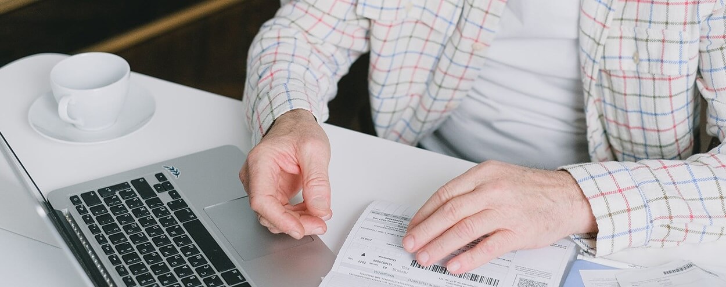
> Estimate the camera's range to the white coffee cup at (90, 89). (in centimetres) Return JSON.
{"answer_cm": 127}
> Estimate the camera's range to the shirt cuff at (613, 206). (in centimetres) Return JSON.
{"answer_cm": 114}
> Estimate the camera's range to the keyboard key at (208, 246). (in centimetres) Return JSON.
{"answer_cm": 112}
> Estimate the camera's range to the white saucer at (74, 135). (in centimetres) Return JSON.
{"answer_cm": 130}
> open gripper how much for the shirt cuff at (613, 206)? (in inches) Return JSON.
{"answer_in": 4}
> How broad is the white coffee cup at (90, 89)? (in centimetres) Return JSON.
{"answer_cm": 9}
